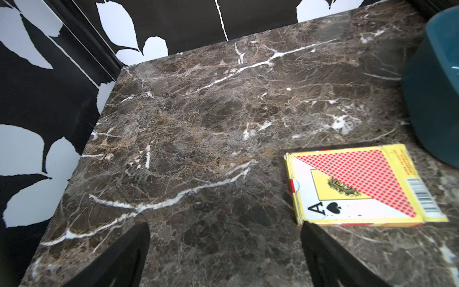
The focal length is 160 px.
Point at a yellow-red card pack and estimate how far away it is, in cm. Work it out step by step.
Position in the image: (359, 185)
Opposite edges: (362, 147), (369, 225)
Span in pixels = sqrt((369 - 362)^2 + (225 - 147)^2) = 78 px
Real span ≈ 6.7 cm
Depth = focal length * real span / span in pixels = 160 * 6.7 / 78 = 13.7 cm
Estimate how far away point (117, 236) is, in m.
0.187
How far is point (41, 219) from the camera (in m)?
0.244
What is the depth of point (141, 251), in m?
0.089
